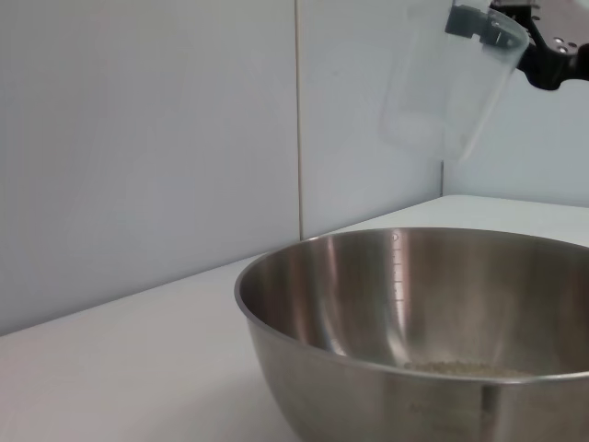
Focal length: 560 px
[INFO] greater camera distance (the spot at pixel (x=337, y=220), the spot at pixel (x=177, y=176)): The spot at pixel (x=337, y=220)
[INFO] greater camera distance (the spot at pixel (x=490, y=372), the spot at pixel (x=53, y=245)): The spot at pixel (x=53, y=245)
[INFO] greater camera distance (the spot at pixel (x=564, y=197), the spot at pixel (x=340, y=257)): The spot at pixel (x=564, y=197)
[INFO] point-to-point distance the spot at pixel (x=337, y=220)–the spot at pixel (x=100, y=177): 35.9 cm
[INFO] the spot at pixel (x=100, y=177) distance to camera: 50.8 cm
